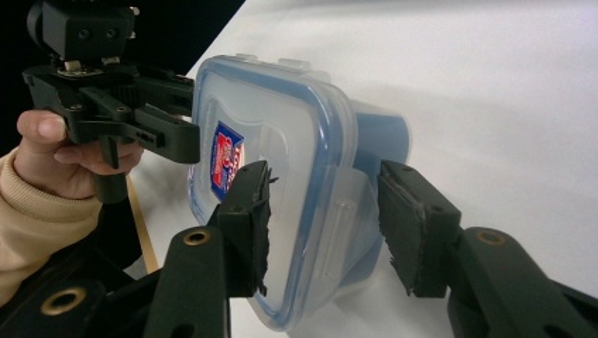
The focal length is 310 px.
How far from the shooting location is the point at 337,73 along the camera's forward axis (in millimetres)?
233

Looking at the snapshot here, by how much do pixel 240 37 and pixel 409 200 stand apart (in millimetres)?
384

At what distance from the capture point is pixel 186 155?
171 mm

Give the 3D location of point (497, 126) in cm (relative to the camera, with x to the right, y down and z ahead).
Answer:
(9.0, -1.9, 13.8)

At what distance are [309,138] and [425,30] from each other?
0.521ft

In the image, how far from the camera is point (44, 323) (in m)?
0.046

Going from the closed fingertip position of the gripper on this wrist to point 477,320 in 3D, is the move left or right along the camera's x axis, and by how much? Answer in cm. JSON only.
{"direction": "right", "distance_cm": 2.7}

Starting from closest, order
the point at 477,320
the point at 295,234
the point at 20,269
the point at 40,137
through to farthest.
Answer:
the point at 477,320 → the point at 295,234 → the point at 40,137 → the point at 20,269

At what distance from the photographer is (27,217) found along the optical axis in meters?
0.278

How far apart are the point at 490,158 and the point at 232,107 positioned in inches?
4.80

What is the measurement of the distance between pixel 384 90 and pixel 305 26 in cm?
15.1

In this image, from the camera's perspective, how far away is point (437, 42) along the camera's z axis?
18.5 cm

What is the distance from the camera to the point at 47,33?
0.195 metres

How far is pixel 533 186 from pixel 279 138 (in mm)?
100

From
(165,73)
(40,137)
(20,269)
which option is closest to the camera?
(40,137)

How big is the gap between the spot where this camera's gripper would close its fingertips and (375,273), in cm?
5.4

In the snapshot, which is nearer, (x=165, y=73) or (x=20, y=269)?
(x=165, y=73)

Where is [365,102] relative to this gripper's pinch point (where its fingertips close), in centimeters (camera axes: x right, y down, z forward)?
(3.5, -5.0, 8.7)

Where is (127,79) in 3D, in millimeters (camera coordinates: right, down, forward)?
(-122, -64, 218)

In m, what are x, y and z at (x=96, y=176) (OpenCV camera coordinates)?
(-0.169, 0.007, 0.255)

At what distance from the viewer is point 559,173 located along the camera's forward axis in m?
0.115

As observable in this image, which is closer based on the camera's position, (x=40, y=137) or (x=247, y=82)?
(x=247, y=82)

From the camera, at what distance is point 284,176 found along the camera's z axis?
0.311 feet

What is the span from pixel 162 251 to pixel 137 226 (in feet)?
0.261

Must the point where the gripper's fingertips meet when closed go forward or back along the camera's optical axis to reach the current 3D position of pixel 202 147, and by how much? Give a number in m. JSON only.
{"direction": "forward", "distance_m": 0.074}

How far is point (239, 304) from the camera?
0.183 m

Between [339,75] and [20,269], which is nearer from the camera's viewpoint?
[339,75]
